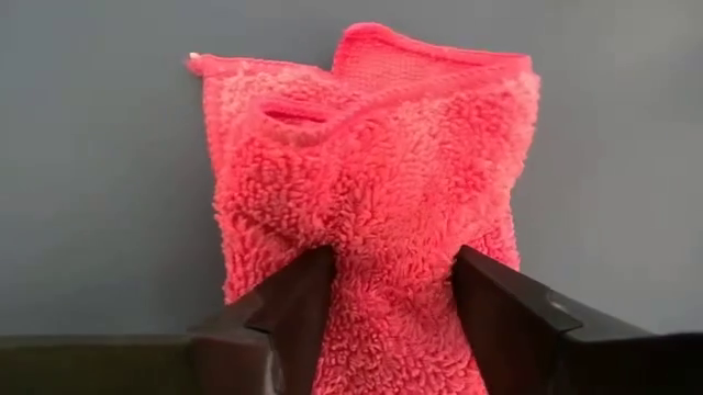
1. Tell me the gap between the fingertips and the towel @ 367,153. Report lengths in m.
Approximately 0.037 m.
